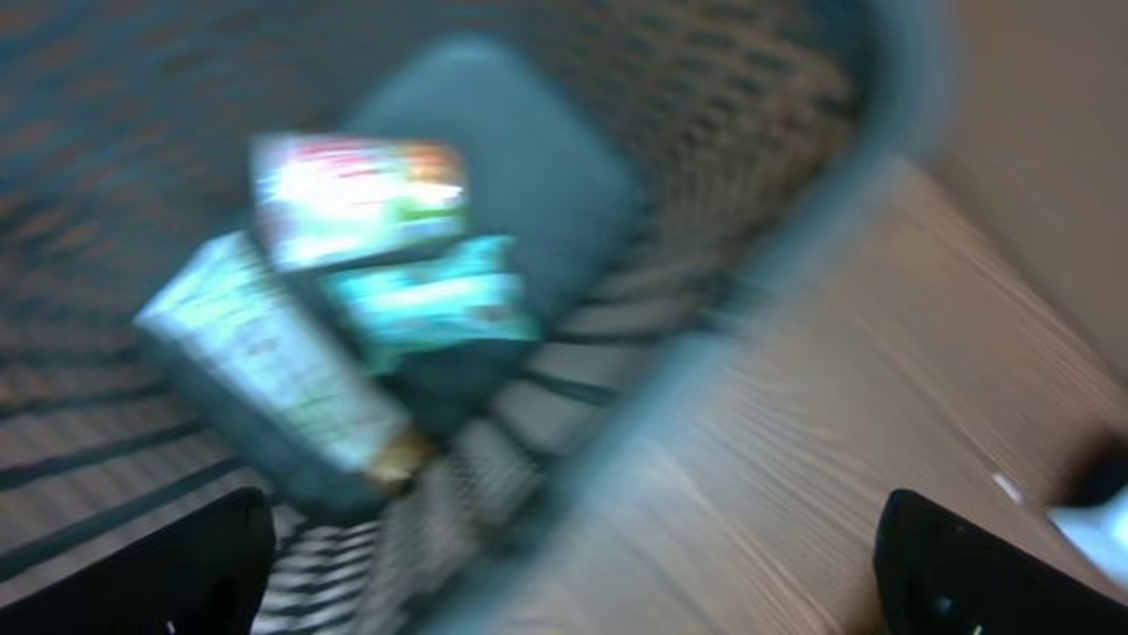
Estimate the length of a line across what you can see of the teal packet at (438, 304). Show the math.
Physical span: about 13.0 cm
Edges: (350, 327), (521, 284)
Apparent span = sqrt((521 - 350)^2 + (327 - 284)^2) = 176 px
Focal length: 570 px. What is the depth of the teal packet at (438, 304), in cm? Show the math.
Depth = focal length * physical span / apparent span = 570 * 13.0 / 176 = 42.1 cm
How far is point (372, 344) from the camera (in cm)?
41.9
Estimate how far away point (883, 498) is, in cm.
51.2
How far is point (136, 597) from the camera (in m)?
0.063
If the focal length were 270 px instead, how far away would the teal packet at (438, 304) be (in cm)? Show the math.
Depth = focal length * physical span / apparent span = 270 * 13.0 / 176 = 19.9 cm
